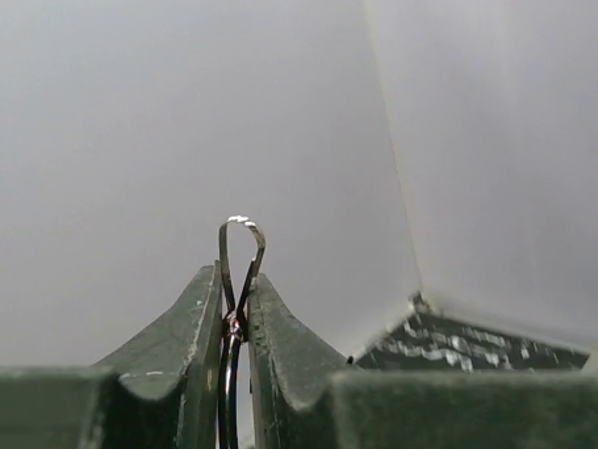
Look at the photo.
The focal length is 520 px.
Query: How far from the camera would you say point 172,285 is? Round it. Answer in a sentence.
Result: The estimated depth of point 172,285 from the camera is 74 centimetres.
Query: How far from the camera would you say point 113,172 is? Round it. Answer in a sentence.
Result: The estimated depth of point 113,172 from the camera is 67 centimetres.
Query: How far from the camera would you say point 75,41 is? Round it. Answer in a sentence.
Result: The estimated depth of point 75,41 from the camera is 61 centimetres.
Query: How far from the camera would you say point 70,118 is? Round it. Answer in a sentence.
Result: The estimated depth of point 70,118 from the camera is 62 centimetres.
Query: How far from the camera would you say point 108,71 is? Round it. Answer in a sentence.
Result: The estimated depth of point 108,71 from the camera is 64 centimetres.
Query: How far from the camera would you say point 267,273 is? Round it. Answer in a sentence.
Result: The estimated depth of point 267,273 from the camera is 85 centimetres.
